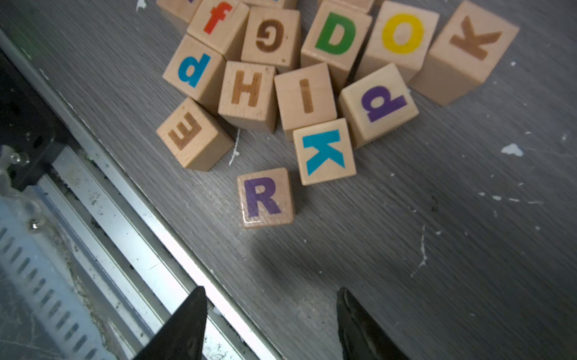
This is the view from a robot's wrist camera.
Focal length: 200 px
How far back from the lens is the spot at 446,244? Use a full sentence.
The distance from the camera to the spot at 446,244 is 12.2cm.

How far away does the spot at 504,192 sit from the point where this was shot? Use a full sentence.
The spot at 504,192 is at a depth of 11.8cm.

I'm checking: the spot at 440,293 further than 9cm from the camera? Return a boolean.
True

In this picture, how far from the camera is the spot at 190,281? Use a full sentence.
Measured from the camera, the spot at 190,281 is 14.8cm away.

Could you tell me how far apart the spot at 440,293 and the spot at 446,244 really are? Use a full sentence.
The distance separating the spot at 440,293 and the spot at 446,244 is roughly 2.8cm.

